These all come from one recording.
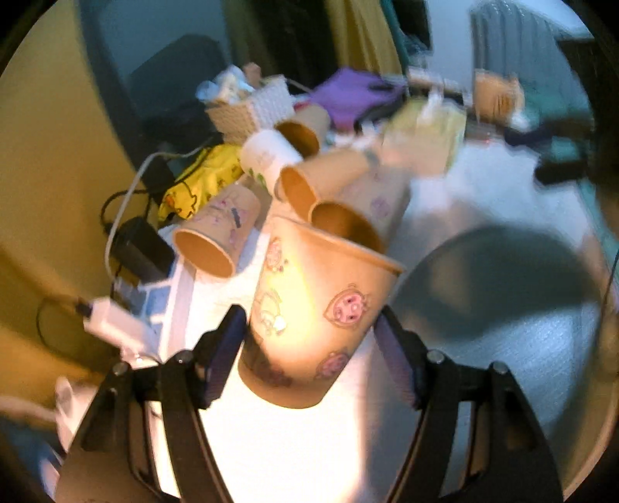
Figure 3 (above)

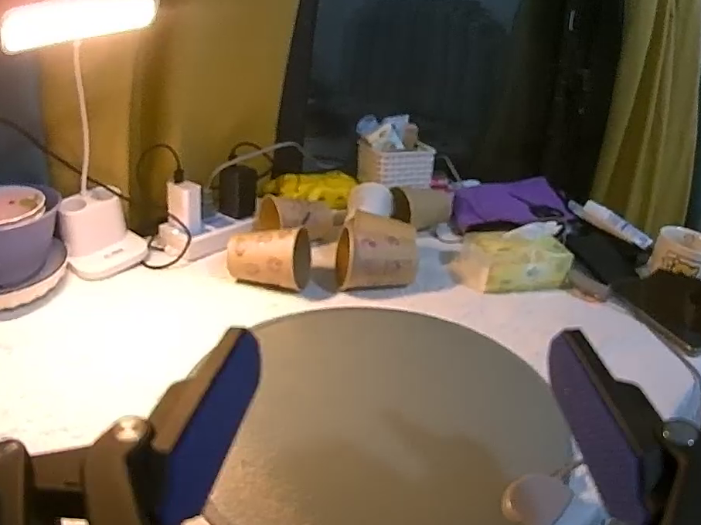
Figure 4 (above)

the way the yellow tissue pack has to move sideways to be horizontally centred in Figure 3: right.
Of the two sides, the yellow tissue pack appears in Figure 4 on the right.
